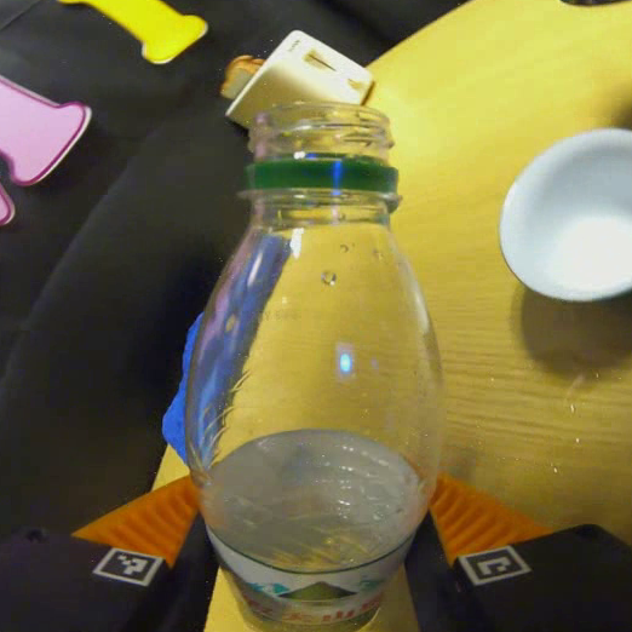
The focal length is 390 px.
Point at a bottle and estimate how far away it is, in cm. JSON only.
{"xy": [315, 371], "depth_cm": 6.8}
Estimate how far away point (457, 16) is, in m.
0.402
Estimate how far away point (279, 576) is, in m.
0.065
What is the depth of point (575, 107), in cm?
20.5
